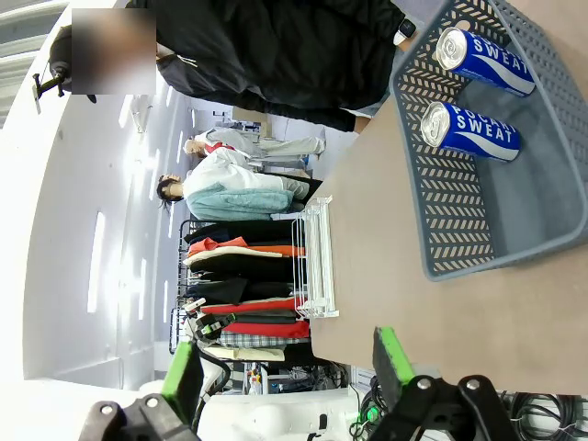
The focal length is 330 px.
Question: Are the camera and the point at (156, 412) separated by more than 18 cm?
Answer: no

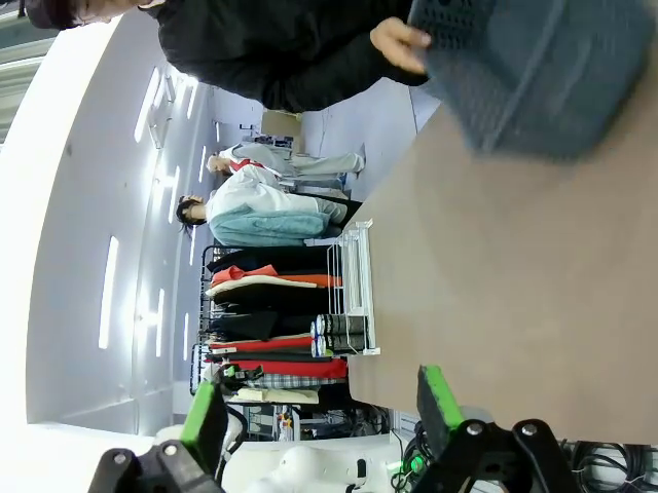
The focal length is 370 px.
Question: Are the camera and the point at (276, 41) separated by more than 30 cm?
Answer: yes

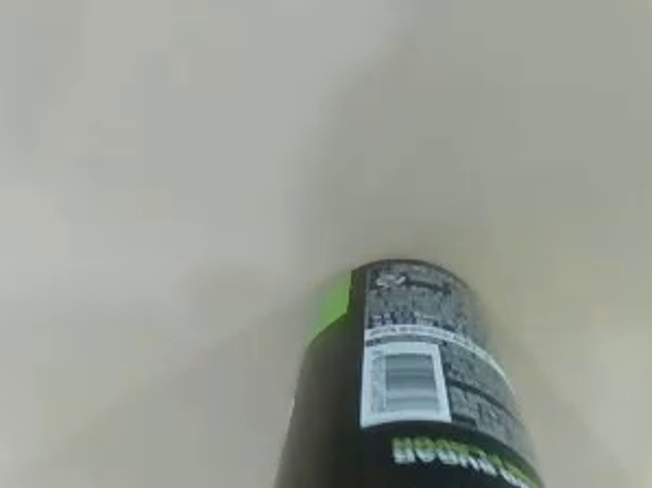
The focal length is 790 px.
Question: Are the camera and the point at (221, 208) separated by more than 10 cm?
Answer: yes

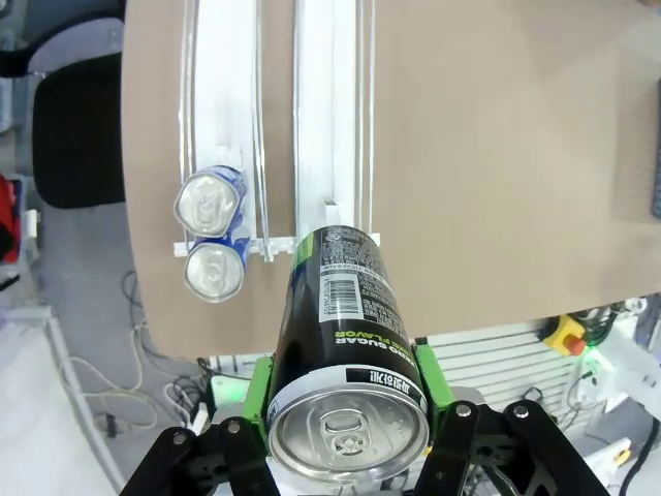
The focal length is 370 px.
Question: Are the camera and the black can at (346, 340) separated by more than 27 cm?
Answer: no

